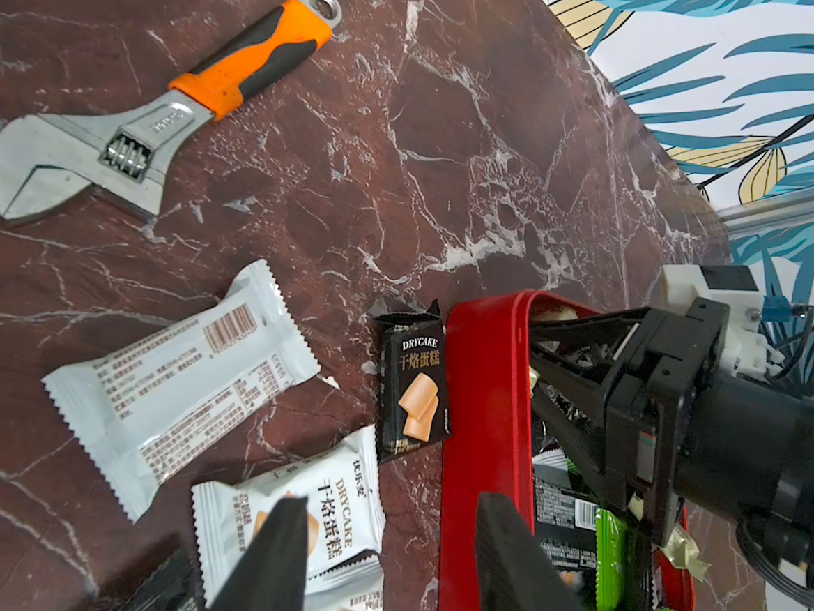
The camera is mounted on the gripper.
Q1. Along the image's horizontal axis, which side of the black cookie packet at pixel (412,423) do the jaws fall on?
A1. Left

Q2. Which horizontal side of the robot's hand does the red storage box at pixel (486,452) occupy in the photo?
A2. Right

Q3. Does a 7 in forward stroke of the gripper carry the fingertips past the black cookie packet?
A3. Yes

